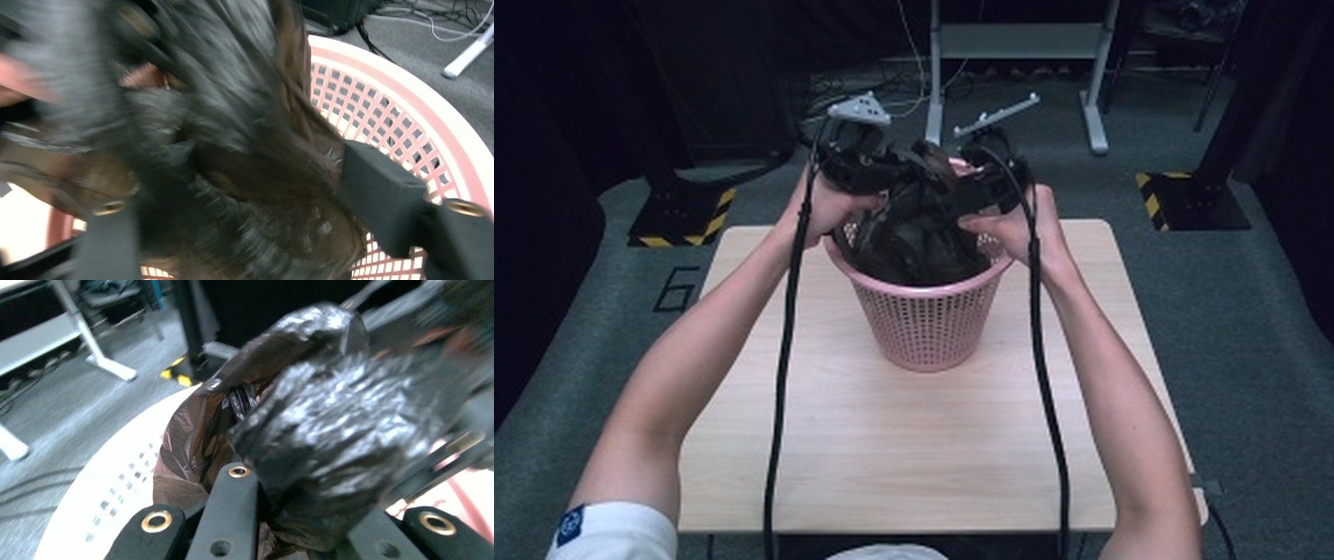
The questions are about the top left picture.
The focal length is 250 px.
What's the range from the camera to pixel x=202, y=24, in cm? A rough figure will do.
Its depth is about 7 centimetres.
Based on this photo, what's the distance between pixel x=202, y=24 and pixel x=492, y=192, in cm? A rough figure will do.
About 18 centimetres, straight-line.
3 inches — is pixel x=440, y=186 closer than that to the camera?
No
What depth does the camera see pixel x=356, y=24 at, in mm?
Looks like 1618 millimetres.
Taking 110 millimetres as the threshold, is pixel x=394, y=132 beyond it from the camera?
Yes
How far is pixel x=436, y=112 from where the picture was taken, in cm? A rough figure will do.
That's 17 centimetres.
